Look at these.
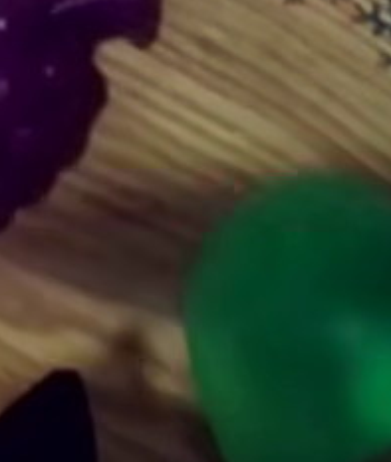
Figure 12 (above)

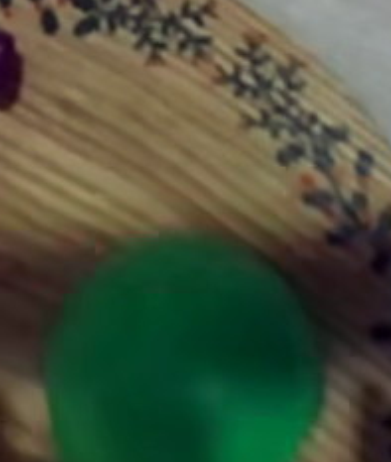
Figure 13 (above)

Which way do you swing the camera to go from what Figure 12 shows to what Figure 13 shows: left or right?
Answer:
right
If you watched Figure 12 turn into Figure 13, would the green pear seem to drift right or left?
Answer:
left
